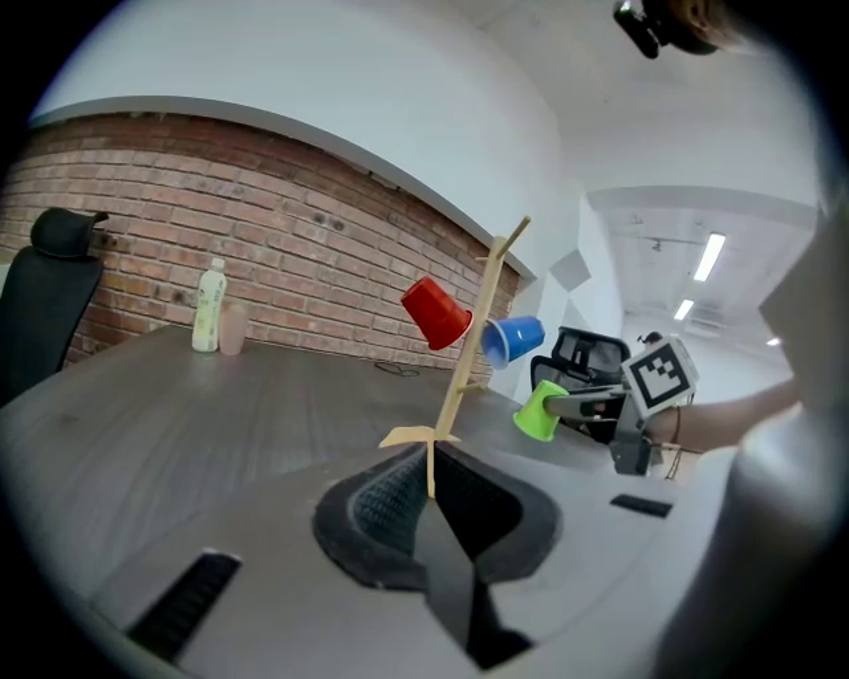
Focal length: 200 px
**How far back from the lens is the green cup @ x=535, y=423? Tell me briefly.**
Measured from the camera, the green cup @ x=535, y=423 is 26.2 cm away.

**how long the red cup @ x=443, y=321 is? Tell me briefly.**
At its longest, the red cup @ x=443, y=321 measures roughly 8.3 cm.

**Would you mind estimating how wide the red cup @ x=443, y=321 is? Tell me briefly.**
For the red cup @ x=443, y=321, the width is 5.1 cm.

